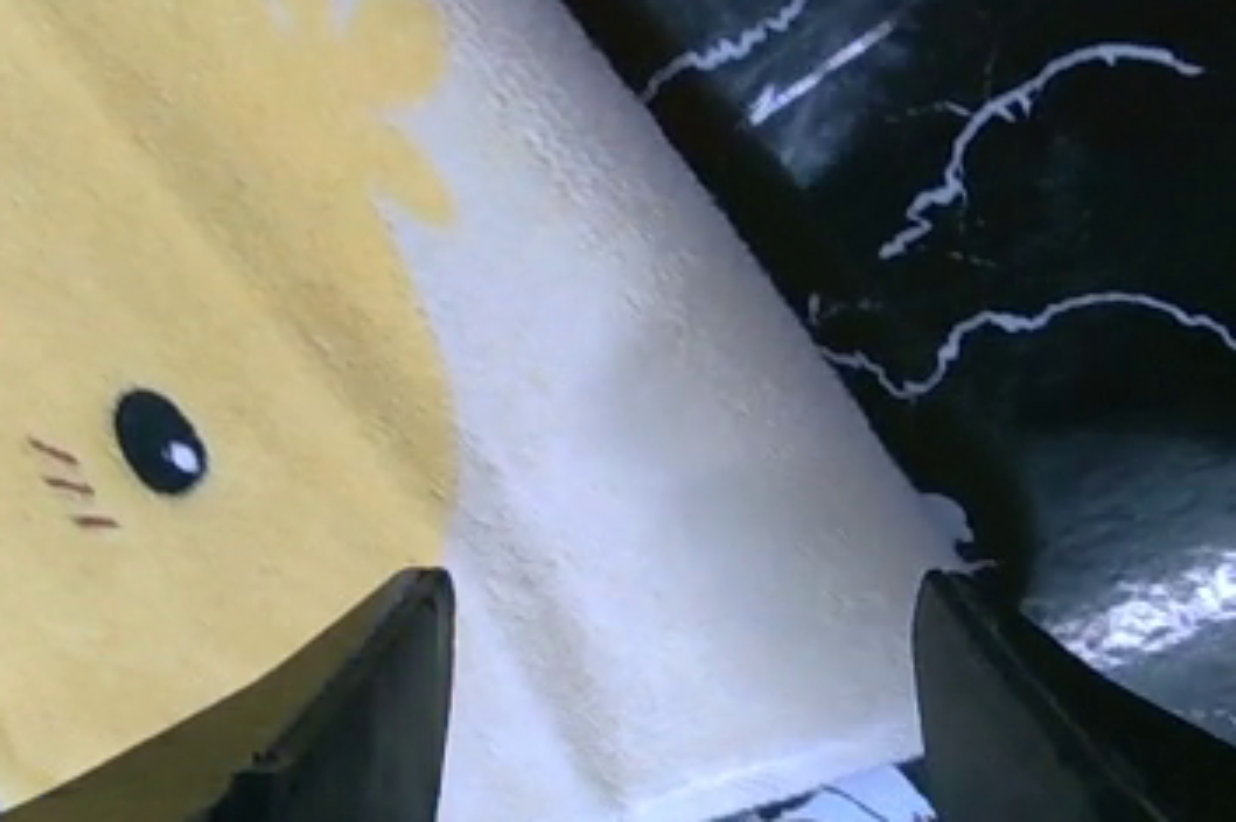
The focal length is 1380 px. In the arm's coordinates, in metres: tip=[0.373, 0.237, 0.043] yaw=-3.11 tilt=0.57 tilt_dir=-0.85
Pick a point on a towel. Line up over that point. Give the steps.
Towel: at (127, 236)
Spot straight below the gripper: (764, 486)
Offset right in the image ~ -0.097 m
Offset up in the image ~ 0.022 m
Image right, in the arm's axes = (cos(yaw), sin(yaw)) = (cos(-3.11), sin(-3.11)) = (-1.000, -0.032)
Image up, in the arm's axes = (-sin(yaw), cos(yaw)) = (0.032, -1.000)
Move = offset right * image right + offset up * image up = -0.097 * (-1.000, -0.032) + 0.022 * (0.032, -1.000) = (0.098, -0.019) m
New position = tip + move = (0.373, 0.237) + (0.098, -0.019) = (0.471, 0.218) m
Distance to move = sqrt(0.098**2 + (-0.019)**2) = 0.100 m
Lined up before the move (within 0.02 m)? 0.100 >= 0.02, so no
